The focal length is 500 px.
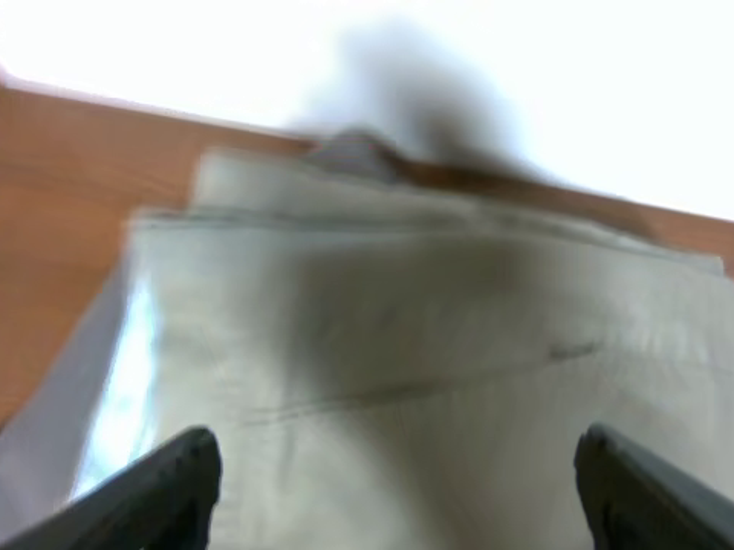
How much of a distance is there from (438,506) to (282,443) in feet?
0.232

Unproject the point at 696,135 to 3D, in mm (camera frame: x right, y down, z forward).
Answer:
(184, -78, 264)

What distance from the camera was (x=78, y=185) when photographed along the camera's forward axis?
36.8 cm

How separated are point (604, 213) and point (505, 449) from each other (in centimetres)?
20.1

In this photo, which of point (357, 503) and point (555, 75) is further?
point (555, 75)

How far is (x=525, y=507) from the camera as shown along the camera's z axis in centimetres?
20.1

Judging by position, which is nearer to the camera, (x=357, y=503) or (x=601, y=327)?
(x=357, y=503)

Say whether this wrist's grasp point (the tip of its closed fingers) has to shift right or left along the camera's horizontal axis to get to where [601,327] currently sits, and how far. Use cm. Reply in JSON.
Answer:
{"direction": "right", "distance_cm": 10.7}

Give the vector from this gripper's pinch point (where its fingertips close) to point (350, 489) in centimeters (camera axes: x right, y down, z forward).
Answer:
(-1.2, 5.6, 11.2)

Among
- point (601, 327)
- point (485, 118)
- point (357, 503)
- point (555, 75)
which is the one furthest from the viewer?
point (485, 118)

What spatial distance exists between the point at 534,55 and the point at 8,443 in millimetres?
364

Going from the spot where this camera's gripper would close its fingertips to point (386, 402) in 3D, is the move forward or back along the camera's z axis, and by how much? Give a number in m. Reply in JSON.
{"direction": "forward", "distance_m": 0.126}

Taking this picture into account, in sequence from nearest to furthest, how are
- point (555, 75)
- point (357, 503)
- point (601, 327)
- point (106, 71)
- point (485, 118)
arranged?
point (357, 503)
point (601, 327)
point (555, 75)
point (485, 118)
point (106, 71)

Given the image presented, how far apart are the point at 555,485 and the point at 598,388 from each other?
0.156 ft

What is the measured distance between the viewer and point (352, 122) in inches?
13.35

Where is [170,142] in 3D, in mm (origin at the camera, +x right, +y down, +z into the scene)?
(-144, -98, 376)

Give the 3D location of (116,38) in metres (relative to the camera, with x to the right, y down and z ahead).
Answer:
(-0.157, -0.149, 0.321)

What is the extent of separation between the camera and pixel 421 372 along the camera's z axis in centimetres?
22.5

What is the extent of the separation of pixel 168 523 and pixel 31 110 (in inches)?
16.75

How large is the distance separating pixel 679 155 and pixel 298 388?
255 millimetres

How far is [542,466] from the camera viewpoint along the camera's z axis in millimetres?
206

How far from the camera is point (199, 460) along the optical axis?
0.088 metres

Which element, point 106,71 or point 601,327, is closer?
point 601,327

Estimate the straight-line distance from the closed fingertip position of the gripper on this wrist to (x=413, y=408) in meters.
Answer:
0.128

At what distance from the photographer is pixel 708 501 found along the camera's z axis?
61mm

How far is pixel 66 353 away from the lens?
318 mm

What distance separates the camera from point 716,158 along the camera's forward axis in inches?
10.84
